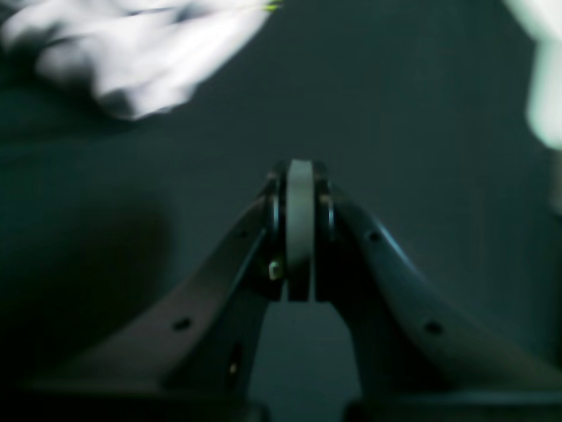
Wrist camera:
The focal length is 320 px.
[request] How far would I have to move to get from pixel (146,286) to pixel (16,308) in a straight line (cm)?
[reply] The distance is about 5.6 cm.
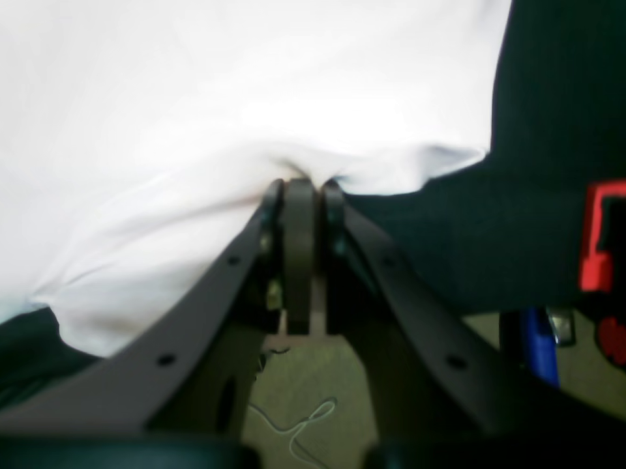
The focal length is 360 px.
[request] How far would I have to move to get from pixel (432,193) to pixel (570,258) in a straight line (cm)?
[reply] The distance is about 8.3 cm.
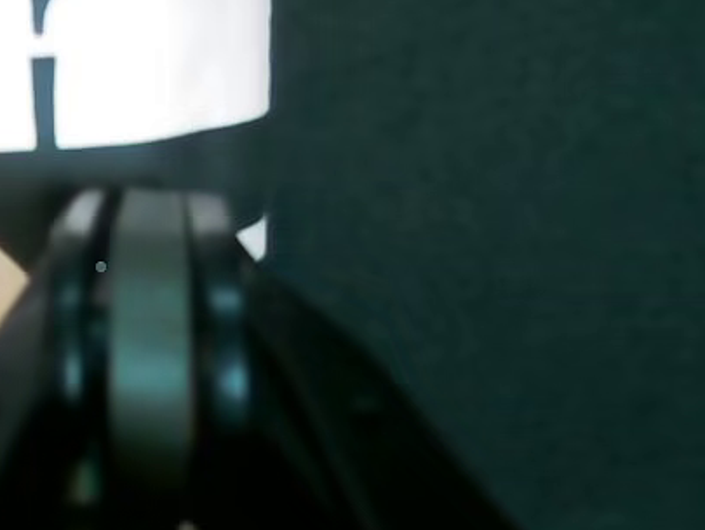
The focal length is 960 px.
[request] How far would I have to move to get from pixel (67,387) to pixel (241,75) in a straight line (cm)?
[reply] The distance is about 6.8 cm.
